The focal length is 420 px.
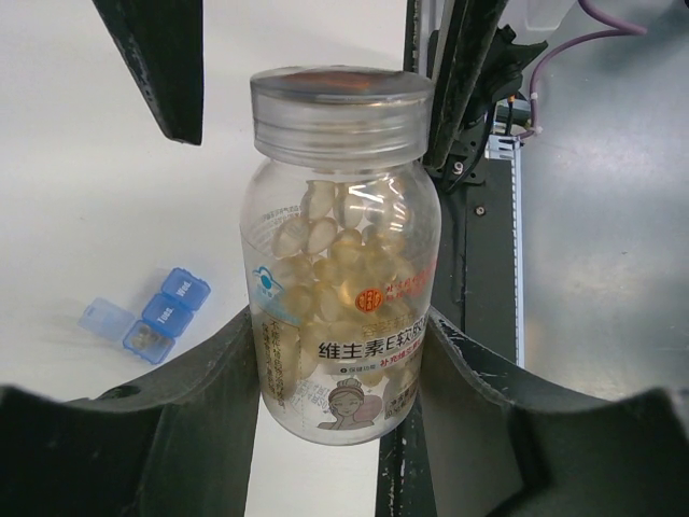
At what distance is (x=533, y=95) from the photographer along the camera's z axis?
1.679ft

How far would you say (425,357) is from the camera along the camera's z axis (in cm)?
12.3

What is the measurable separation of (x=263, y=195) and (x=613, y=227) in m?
0.523

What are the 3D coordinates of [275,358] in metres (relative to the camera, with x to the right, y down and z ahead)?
(-0.019, 0.026, 0.112)

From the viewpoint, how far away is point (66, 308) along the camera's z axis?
39.1cm

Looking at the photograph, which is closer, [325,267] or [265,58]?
[325,267]

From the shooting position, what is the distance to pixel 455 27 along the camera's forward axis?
8.3 centimetres

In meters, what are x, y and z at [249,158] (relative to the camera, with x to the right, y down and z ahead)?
(-0.103, -0.108, 0.451)

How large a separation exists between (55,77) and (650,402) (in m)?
0.561

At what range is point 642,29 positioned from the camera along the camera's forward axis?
567 millimetres

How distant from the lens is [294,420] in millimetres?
119

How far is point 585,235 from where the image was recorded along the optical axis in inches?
19.20

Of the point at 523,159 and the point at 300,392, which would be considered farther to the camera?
the point at 523,159

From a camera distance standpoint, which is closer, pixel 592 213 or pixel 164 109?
pixel 164 109

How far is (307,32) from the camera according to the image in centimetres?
50.2

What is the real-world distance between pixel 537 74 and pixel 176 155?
446 millimetres

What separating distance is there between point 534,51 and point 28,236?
0.496 m

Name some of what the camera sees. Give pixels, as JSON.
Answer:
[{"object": "clear pill bottle", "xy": [342, 280]}]
